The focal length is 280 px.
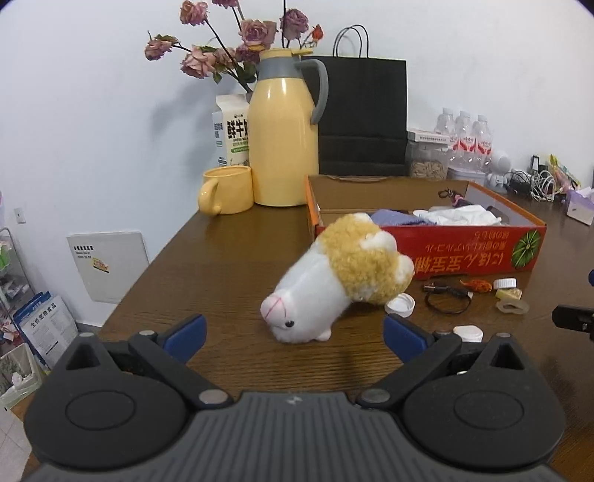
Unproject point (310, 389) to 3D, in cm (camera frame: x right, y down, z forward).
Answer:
(1.1, 10.3, 18.2)

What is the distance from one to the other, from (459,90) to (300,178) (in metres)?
0.585

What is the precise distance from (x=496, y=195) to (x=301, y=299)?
0.404 meters

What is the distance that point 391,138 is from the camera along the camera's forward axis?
1.955 feet

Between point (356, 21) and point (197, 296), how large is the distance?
765 millimetres

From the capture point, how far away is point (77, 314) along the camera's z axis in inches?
42.82

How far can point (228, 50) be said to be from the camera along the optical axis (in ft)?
1.678

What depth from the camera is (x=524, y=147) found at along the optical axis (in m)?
0.663

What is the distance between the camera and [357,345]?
0.722 ft

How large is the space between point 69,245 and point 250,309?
1.109m

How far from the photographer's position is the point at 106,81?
61.8cm

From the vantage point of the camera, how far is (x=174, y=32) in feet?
1.852

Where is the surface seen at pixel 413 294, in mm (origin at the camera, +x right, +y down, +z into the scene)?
(125, 50, 275)

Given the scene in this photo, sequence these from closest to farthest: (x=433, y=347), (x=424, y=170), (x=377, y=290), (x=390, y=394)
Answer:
1. (x=390, y=394)
2. (x=433, y=347)
3. (x=377, y=290)
4. (x=424, y=170)

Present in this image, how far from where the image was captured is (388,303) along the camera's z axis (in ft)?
0.833

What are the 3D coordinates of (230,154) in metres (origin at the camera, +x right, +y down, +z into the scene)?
(-0.141, -0.202, 0.566)

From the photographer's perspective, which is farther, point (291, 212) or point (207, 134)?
point (207, 134)

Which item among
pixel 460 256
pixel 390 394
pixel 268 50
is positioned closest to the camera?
pixel 390 394

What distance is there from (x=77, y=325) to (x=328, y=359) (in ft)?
5.035

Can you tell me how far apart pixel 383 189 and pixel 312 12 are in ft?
1.791

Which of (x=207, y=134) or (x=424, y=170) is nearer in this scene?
(x=424, y=170)

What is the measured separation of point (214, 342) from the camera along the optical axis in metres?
0.229
